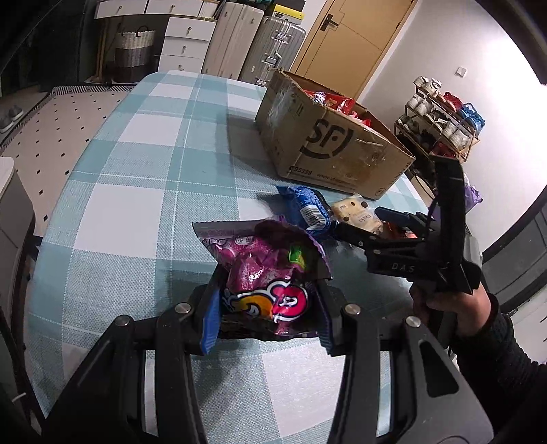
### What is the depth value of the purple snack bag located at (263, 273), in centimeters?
About 9.3 centimeters from the camera.

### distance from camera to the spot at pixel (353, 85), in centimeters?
About 203.8 centimeters from the camera.

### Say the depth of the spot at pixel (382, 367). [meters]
It's roughly 0.146 meters from the lens.

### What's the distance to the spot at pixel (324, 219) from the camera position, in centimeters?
19.9 centimeters, roughly.

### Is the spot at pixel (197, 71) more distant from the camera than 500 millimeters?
yes

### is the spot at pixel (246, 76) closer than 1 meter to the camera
no

